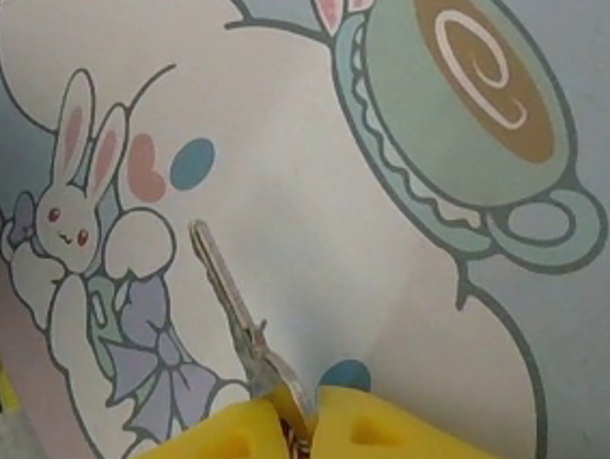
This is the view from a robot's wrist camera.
What distance is point (151, 285) from the camera at?
A. 6.6 inches
B. 3.3 inches
C. 4.7 inches
D. 2.4 inches

C. 4.7 inches

Measure how much further back point (156, 151) is relative to point (470, 369).
A. 2.4 inches
B. 1.2 inches

B. 1.2 inches

Quick one: depth of point (490, 304)?
A. 7.3 inches
B. 5.1 inches
C. 3.6 inches

C. 3.6 inches

What distance separates point (104, 388) from the camera?
A. 4.8 inches
B. 7.2 inches
C. 3.2 inches

A. 4.8 inches

Checking: how far is point (210, 373) from my camera right now?
A. 3.1 inches
B. 4.3 inches

B. 4.3 inches

So how far away from us is point (121, 388) in this picture?
A. 4.7 inches
B. 8.3 inches

A. 4.7 inches

Determine the distance from point (104, 388) to point (210, 373).
A. 0.2 inches
B. 0.4 inches
C. 0.8 inches

C. 0.8 inches

